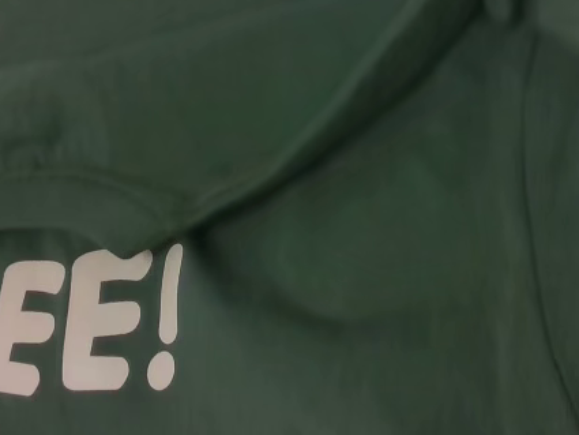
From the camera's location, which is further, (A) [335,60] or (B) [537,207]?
(A) [335,60]

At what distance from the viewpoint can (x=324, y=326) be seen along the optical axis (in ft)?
0.853

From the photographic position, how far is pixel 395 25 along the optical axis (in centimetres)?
25.6

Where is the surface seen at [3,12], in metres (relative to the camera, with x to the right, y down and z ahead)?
(-0.137, -0.098, 0.402)

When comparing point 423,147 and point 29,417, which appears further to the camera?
point 29,417

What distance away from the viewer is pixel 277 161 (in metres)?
0.283

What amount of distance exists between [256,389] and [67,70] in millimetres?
177

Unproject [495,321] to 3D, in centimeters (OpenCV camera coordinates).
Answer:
(5.8, 2.9, 23.1)

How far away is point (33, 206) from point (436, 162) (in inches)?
7.11

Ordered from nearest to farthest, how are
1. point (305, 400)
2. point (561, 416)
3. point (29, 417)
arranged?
point (561, 416), point (305, 400), point (29, 417)

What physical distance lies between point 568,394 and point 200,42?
19.2cm

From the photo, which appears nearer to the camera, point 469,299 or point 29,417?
point 469,299

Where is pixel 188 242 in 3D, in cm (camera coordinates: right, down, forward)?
(-3.7, 0.9, 30.2)

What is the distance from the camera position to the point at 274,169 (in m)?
0.284

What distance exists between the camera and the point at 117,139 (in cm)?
33.5

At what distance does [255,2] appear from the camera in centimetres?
31.8

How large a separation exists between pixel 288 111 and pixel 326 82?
17 mm

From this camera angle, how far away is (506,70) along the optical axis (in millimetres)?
253

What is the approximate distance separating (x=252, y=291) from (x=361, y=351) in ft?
0.156

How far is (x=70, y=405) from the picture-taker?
30.8 cm

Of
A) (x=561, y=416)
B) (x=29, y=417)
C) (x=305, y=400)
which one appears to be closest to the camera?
(x=561, y=416)

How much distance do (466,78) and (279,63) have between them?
73 mm

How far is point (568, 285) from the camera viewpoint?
22.4 centimetres
